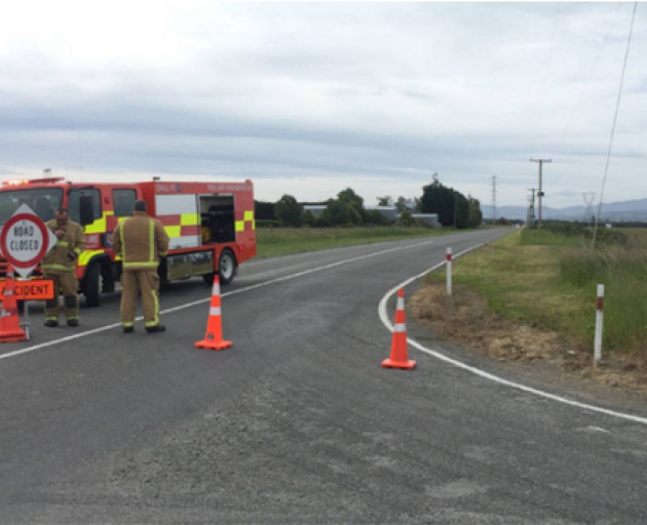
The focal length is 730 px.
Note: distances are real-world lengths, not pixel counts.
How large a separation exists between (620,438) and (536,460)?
1.10 m

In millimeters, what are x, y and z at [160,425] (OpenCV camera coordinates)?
(-1386, 1386, 6191)

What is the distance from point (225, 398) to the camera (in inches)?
281

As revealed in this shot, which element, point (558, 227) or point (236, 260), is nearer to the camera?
point (236, 260)

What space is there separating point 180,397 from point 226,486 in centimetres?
250

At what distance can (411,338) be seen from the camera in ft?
37.0

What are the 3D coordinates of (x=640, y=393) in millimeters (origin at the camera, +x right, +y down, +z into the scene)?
(3447, 1425, 7910)

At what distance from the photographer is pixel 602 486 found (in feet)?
16.0

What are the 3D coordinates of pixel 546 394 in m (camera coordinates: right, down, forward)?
(2.37, 1.40, 7.71)

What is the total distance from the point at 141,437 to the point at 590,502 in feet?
11.1

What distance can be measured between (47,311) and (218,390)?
535 cm

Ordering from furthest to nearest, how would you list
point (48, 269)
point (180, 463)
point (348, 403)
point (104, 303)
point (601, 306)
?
point (104, 303) > point (48, 269) > point (601, 306) > point (348, 403) > point (180, 463)

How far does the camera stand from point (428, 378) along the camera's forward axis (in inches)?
327

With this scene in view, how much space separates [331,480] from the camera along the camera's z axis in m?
4.90

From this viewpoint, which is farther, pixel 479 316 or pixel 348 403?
pixel 479 316

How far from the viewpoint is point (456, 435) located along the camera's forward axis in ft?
19.7

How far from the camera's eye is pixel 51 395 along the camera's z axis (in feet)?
23.4

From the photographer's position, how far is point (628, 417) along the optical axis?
6.76 meters

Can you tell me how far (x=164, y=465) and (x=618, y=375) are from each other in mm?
5875

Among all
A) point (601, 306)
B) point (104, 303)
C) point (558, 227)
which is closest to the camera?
point (601, 306)

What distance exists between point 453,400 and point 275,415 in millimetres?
1883

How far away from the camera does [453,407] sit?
22.8ft

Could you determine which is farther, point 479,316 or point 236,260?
point 236,260
